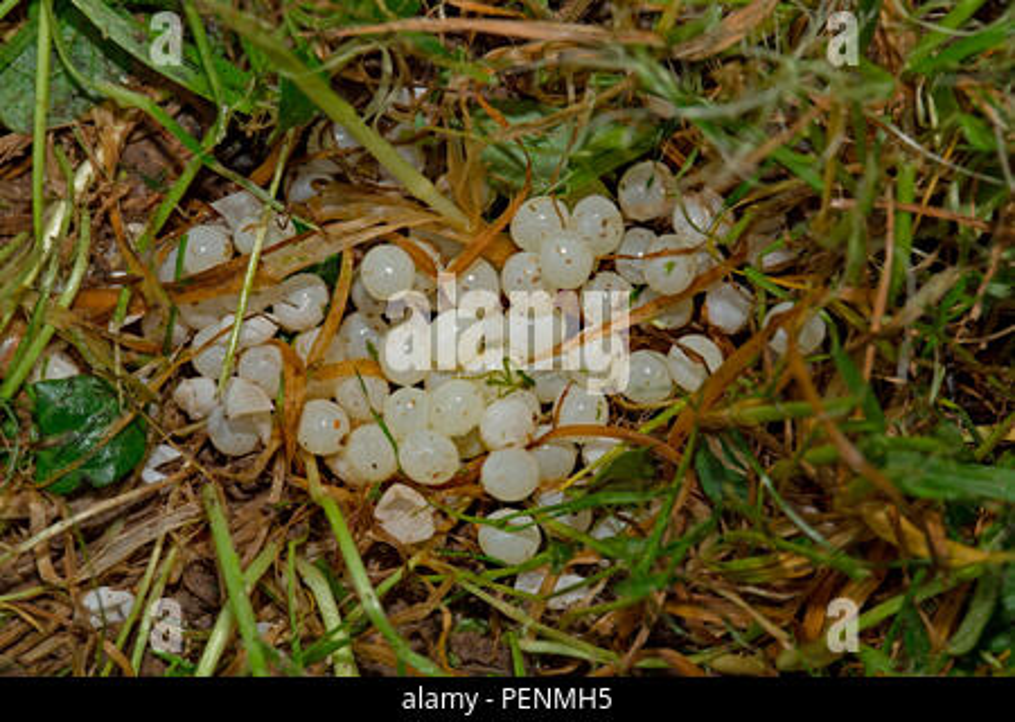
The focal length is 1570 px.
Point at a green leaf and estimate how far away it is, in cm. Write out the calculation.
Position in the image: (562, 147)
Edge pixels: (481, 156), (657, 138)
Apparent size = sqrt((657 - 481)^2 + (156 - 138)^2) = 177 px
Physical size ≈ 1.2 cm
Distance from the camera = focal length * physical size / apparent size = 1570 * 1.2 / 177 = 10.6 cm
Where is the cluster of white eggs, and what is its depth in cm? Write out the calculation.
Position in the image: (459, 398)
Edge pixels: (179, 402), (815, 317)
Apparent size = sqrt((815 - 179)^2 + (402 - 317)^2) = 642 px
Physical size ≈ 4.3 cm
Distance from the camera = focal length * physical size / apparent size = 1570 * 4.3 / 642 = 10.5 cm
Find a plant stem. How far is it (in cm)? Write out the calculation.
Position in the image: (253, 265)
Edge pixels: (219, 393), (289, 131)
Apparent size = sqrt((289 - 219)^2 + (393 - 131)^2) = 271 px
Physical size ≈ 1.8 cm
Distance from the camera = focal length * physical size / apparent size = 1570 * 1.8 / 271 = 10.4 cm
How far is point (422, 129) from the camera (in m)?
0.103
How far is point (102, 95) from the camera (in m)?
0.109
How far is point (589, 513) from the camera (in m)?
0.105
